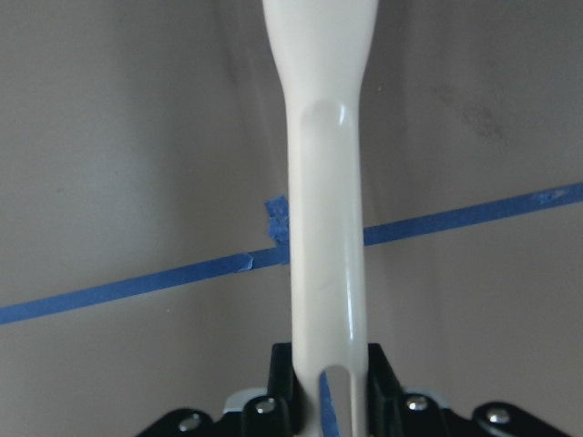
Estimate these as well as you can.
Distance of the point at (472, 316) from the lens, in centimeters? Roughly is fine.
23
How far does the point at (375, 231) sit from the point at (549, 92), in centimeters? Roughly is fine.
10
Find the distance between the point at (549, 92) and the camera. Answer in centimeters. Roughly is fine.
20
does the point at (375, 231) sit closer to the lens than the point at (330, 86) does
No.
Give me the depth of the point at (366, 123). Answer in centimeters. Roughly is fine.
20
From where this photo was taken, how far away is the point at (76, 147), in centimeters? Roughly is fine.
21
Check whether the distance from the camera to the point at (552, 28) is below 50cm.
Yes.
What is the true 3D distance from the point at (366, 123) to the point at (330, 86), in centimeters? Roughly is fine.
7
